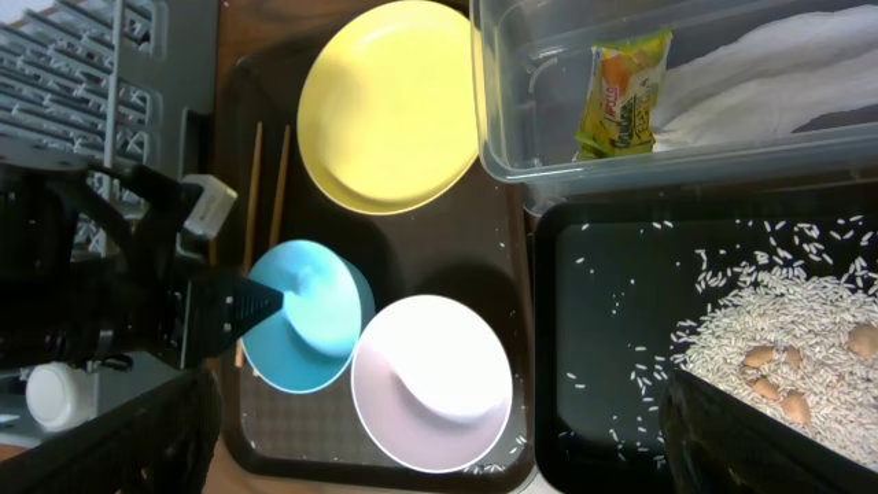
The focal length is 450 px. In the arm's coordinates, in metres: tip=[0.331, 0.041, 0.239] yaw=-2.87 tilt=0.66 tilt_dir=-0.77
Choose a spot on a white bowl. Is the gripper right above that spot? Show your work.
White bowl: pixel (431, 375)
Spot straight below the gripper: (561, 335)
Error right in the picture ≈ -0.100 m
Error up in the picture ≈ -0.033 m
Picture right, in the arm's axes = (cos(yaw), sin(yaw)) = (cos(-2.87), sin(-2.87)) = (-0.963, -0.268)
Picture up, in the arm's axes = (-sin(yaw), cos(yaw)) = (0.268, -0.963)
Move = error right × picture right + error up × picture up = -0.100 × (-0.963, -0.268) + (-0.033) × (0.268, -0.963) = (0.087, 0.059) m
Target = tip + move = (0.331, 0.041) + (0.087, 0.059) = (0.418, 0.100) m
Length of the move = √(0.087² + 0.059²) = 0.105 m
Lined up (within 0.02 m)? 0.105 ≥ 0.02, so no
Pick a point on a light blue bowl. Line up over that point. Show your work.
Light blue bowl: pixel (299, 345)
Spot straight below the gripper: (561, 335)
Error right in the picture ≈ -0.224 m
Error up in the picture ≈ -0.014 m
Picture right, in the arm's axes = (cos(yaw), sin(yaw)) = (cos(-2.87), sin(-2.87)) = (-0.963, -0.268)
Picture up, in the arm's axes = (-sin(yaw), cos(yaw)) = (0.268, -0.963)
Move = error right × picture right + error up × picture up = -0.224 × (-0.963, -0.268) + (-0.014) × (0.268, -0.963) = (0.212, 0.074) m
Target = tip + move = (0.331, 0.041) + (0.212, 0.074) = (0.543, 0.115) m
Length of the move = √(0.212² + 0.074²) = 0.225 m
Lined up already (within 0.02 m)? 0.225 ≥ 0.02, so no
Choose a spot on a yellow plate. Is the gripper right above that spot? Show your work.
Yellow plate: pixel (388, 148)
Spot straight below the gripper: (561, 335)
Error right in the picture ≈ -0.139 m
Error up in the picture ≈ 0.155 m
Picture right, in the arm's axes = (cos(yaw), sin(yaw)) = (cos(-2.87), sin(-2.87)) = (-0.963, -0.268)
Picture up, in the arm's axes = (-sin(yaw), cos(yaw)) = (0.268, -0.963)
Move = error right × picture right + error up × picture up = -0.139 × (-0.963, -0.268) + 0.155 × (0.268, -0.963) = (0.175, -0.112) m
Target = tip + move = (0.331, 0.041) + (0.175, -0.112) = (0.506, -0.071) m
Length of the move = √(0.175² + (-0.112)²) = 0.208 m
Lined up (within 0.02 m)? 0.208 ≥ 0.02, so no
